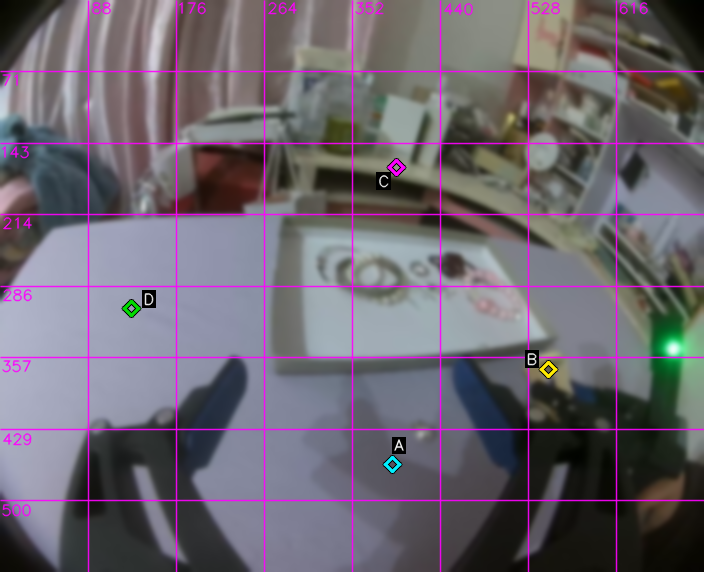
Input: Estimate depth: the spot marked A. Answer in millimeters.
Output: 154
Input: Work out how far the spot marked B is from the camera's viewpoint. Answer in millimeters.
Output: 216
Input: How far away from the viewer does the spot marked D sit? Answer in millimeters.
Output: 196
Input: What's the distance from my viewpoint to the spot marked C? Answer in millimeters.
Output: 664
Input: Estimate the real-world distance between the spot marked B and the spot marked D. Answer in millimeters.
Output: 420
